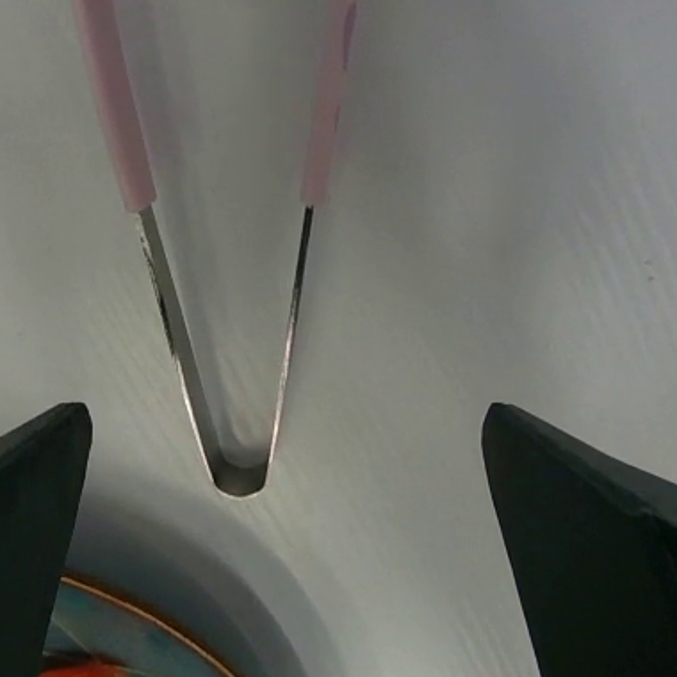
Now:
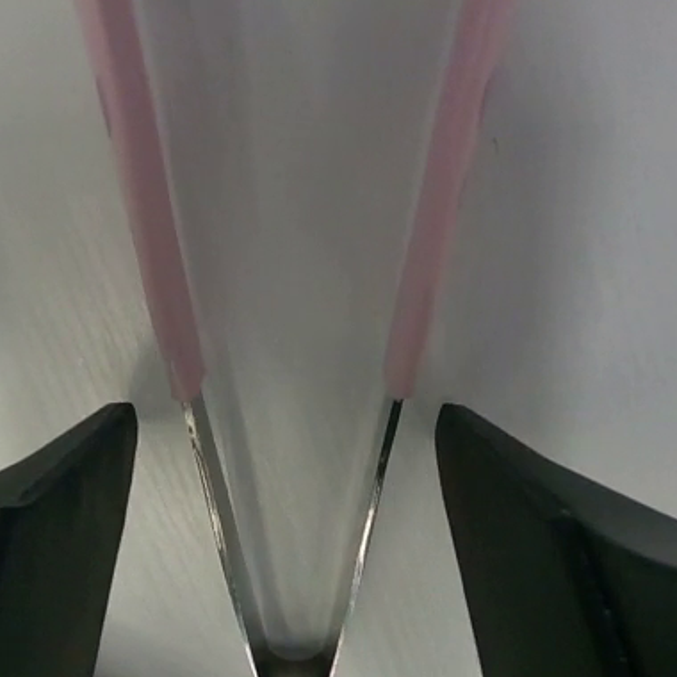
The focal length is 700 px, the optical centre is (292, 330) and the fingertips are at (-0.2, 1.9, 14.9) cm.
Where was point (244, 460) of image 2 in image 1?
[189, 282]
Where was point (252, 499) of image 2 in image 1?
[201, 319]
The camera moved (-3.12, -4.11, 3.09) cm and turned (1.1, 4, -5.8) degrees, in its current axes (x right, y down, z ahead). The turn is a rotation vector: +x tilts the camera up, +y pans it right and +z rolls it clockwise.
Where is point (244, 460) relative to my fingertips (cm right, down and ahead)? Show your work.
Same point in image 1: (189, 282)
Lens distortion: small
Corrected for the turn = (189, 282) rotated by (-1.1, -4, 5.8) degrees = (144, 282)
Disparity in y = 282 - 460 = -178 px
Pixels from centre = 282 - 330 = -48 px
Depth = (focal length * move down - pixels from centre * move ahead) / disparity = (700 * (-4.11) - (-48) * 3.09) / (-178) = (-2877 - (-148.32)) / (-178) = -2728.68 / (-178) = 15.3 cm
Right of the camera = (x - centre x) * depth / focal length = (244 - 292) * 15.3 / 700 = -1.0 cm
Down from the camera = (y - centre y) * depth / focal length = (460 - 330) * 15.3 / 700 = 2.8 cm
From the fingertips = (right, down, depth) - fingertips = (-1.0, 2.8, 15.3) - (-0.2, 1.9, 14.9) = (-0.8, 0.9, 0.4) cm
Would closing now pinch that exact spot? yes
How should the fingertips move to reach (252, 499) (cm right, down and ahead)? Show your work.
Same point in image 1: (201, 319)
Lens distortion: small
Corrected for the turn = (201, 319) rotated by (-1.1, -4, 5.8) degrees = (152, 321)
Disparity in y = 321 - 499 = -178 px
Pixels from centre = 321 - 330 = -9 px
Depth = (focal length * move down - pixels from centre * move ahead) / disparity = (700 * (-4.11) - (-9) * 3.09) / (-178) = (-2877 - (-27.81)) / (-178) = -2849.19 / (-178) = 16.0 cm
Right of the camera = (x - centre x) * depth / focal length = (252 - 292) * 16.0 / 700 = -0.9 cm
Down from the camera = (y - centre y) * depth / focal length = (499 - 330) * 16.0 / 700 = 3.9 cm
From the fingertips = (right, down, depth) - fingertips = (-0.9, 3.9, 16.0) - (-0.2, 1.9, 14.9) = (-0.7, 2.0, 1.1) cm
Would closing now pinch that exact spot? no
